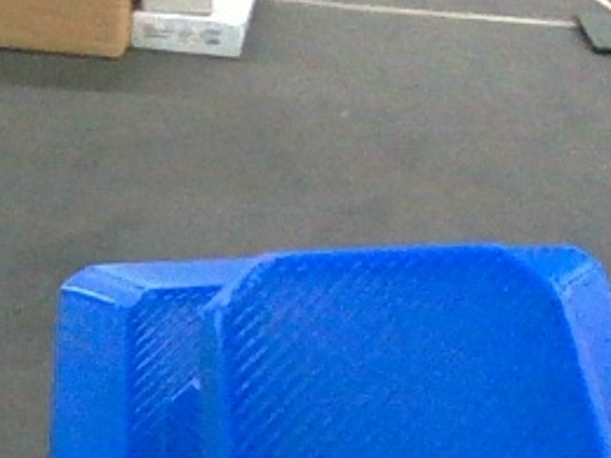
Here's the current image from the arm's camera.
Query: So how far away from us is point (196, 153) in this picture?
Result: approximately 94.6 cm
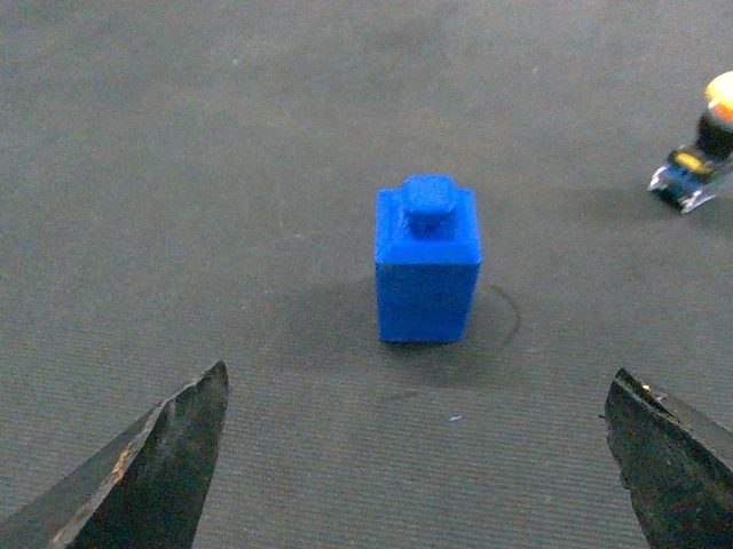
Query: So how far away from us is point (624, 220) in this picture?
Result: approximately 30.4 cm
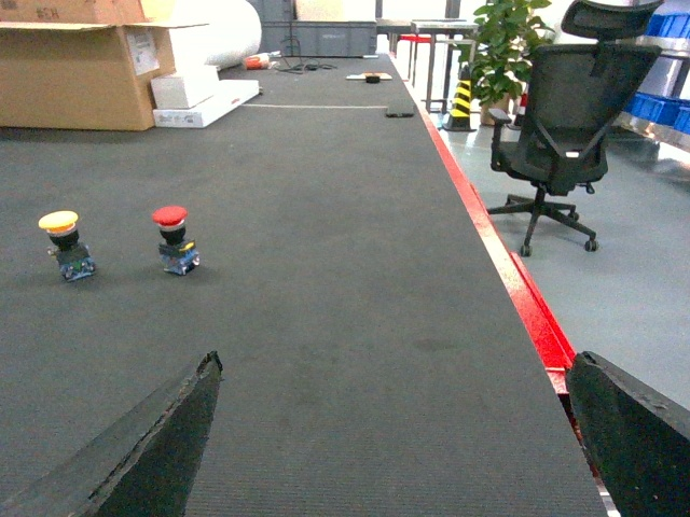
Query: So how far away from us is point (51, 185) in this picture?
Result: approximately 81.3 cm
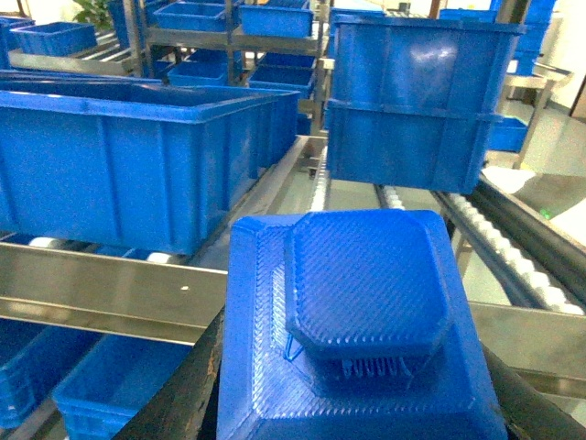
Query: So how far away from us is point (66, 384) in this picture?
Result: approximately 69.5 cm
